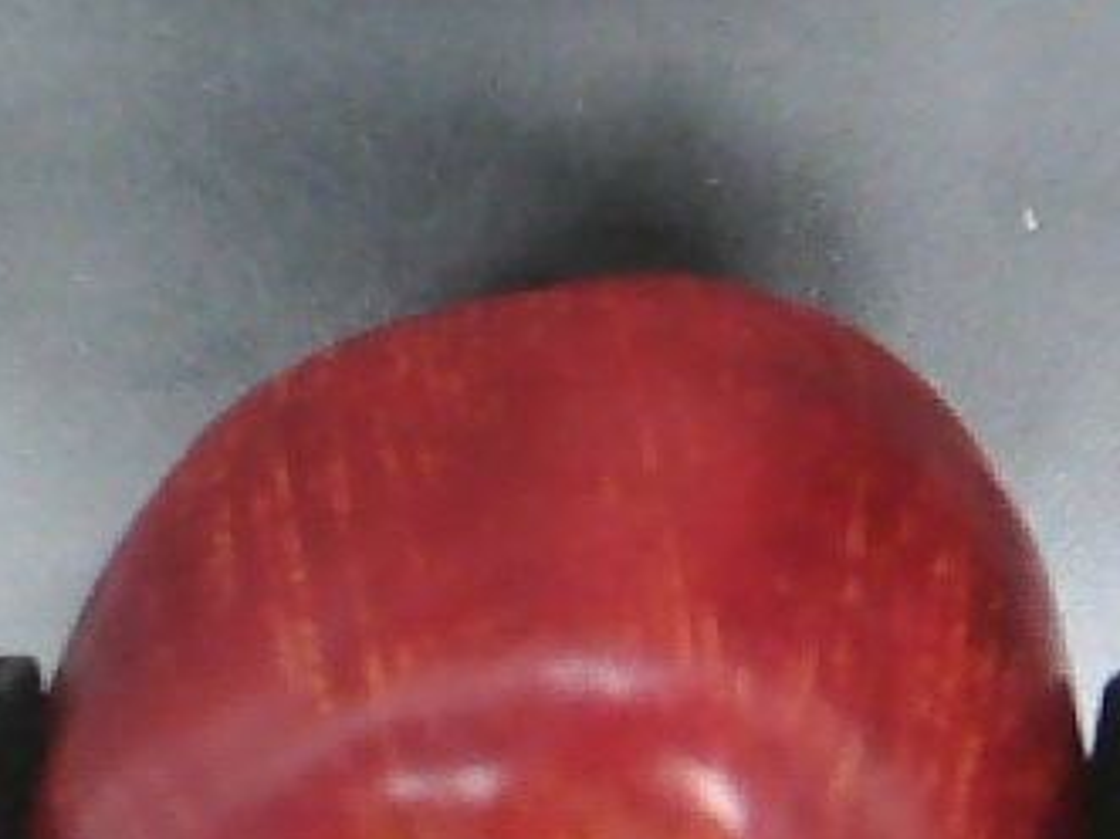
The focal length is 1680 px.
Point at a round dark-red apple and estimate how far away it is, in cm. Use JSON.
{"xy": [563, 837], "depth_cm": 9.2}
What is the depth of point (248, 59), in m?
0.163
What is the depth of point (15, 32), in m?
0.164
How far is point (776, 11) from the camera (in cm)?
16.1
